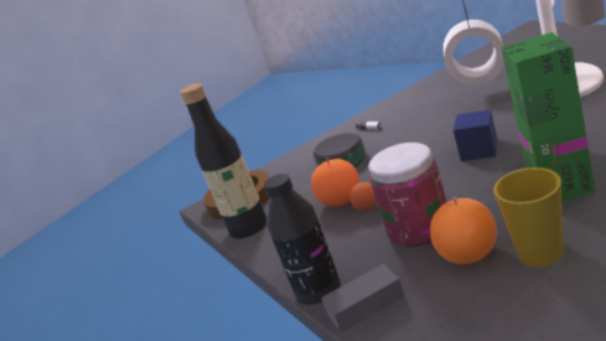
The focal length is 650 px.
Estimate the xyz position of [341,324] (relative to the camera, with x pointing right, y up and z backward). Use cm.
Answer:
(4.3, -16.6, -71.8)

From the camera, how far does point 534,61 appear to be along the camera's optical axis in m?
0.71

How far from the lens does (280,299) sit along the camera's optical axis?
0.84 metres

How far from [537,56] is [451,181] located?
267 millimetres

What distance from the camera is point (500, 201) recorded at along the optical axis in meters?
0.68

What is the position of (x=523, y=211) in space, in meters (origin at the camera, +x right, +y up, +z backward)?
(0.231, -0.044, -0.658)

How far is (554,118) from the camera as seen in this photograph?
0.74m

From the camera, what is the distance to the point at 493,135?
0.95 metres

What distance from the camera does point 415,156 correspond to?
786mm

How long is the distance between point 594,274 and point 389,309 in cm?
22.5

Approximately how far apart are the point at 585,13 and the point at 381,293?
696 millimetres

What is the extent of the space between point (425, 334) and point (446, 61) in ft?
1.87

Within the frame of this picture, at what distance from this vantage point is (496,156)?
0.94 metres

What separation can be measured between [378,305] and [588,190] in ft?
1.00

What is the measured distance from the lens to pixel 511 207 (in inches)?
26.16

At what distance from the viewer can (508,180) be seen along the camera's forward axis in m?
0.71

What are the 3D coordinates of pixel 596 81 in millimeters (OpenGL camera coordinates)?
(491, 148, -1020)
